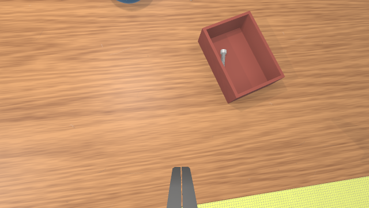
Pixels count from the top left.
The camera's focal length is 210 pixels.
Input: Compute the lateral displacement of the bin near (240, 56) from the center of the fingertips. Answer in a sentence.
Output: I need to move sideways to line up with the bin, and the move is 0.130 m right.
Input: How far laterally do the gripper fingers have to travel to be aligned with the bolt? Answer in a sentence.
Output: The lateral offset of the bolt from the gripper fingertips is 0.092 m right.
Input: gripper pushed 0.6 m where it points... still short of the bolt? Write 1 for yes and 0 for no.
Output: 0
